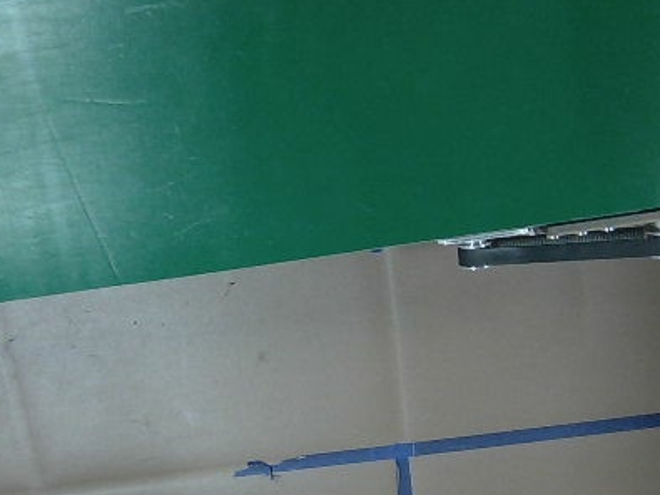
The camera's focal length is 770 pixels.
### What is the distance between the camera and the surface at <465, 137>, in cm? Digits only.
39.0

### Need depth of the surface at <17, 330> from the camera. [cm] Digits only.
49.0

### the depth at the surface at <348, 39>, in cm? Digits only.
37.7

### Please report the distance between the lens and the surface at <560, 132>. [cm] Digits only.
38.9

